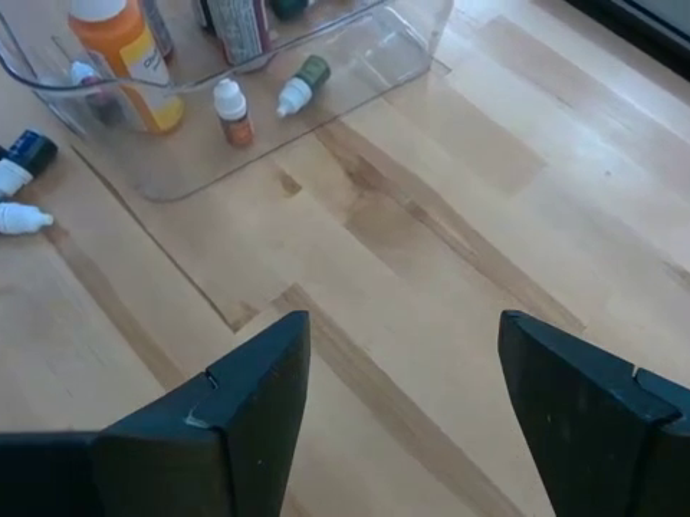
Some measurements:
Seen from the wrist camera, the orange bottle sits off the gripper axis vertically, at 0.082 metres up.
Measured against the claw, the orange bottle lies left.
The fingertips would draw level with the orange bottle after a forward move of 0.160 metres.
